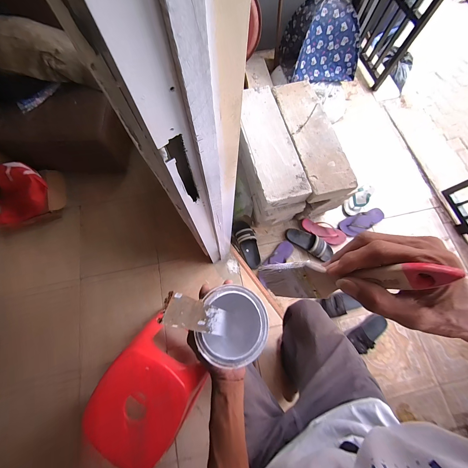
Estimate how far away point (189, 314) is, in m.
0.300
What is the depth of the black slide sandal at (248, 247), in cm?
124.0
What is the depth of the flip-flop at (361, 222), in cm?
127.7
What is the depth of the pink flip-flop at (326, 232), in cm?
127.7
